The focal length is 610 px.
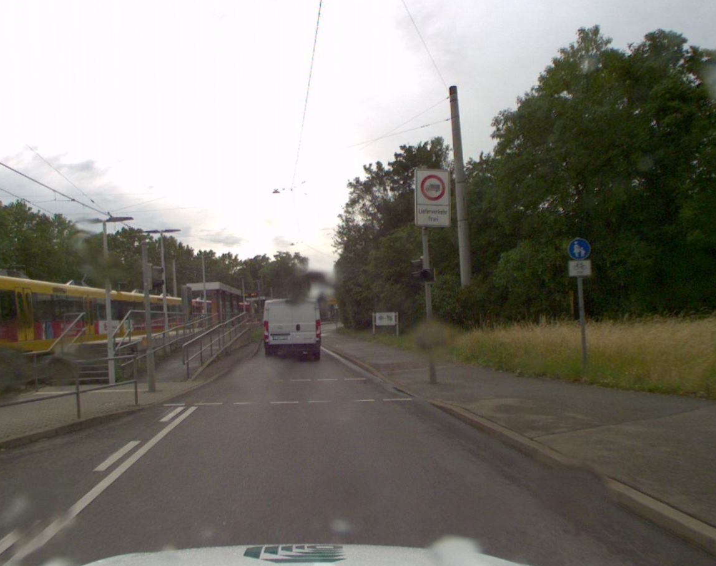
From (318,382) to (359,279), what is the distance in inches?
960

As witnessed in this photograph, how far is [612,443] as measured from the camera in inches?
251

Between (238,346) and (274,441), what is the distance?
2093 cm

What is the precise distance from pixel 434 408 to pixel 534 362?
4.84 meters

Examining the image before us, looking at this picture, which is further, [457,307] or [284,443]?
[457,307]

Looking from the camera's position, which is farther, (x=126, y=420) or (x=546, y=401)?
(x=546, y=401)

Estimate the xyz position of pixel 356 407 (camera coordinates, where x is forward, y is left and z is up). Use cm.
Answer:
(984, 7, -201)

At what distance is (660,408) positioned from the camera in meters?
8.59

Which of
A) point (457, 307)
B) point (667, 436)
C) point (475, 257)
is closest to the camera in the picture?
point (667, 436)

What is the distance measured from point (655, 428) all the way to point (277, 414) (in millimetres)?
4968

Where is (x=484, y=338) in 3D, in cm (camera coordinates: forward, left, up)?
(1742, -340, -156)

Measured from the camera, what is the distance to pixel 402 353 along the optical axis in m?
19.8

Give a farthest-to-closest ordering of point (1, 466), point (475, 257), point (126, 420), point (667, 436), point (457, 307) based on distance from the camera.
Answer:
point (475, 257) → point (457, 307) → point (126, 420) → point (667, 436) → point (1, 466)

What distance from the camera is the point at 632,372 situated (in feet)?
38.4

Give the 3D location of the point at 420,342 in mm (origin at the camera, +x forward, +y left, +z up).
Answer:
(24060, -2269, -2333)

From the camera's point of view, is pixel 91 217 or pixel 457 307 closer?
pixel 91 217

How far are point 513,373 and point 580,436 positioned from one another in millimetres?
6980

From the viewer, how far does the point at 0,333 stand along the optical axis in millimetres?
19825

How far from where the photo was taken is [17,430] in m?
7.24

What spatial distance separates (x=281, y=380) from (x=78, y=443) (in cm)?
756

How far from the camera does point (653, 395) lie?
32.5 feet

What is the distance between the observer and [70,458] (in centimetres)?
616

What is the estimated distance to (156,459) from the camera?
20.1 ft
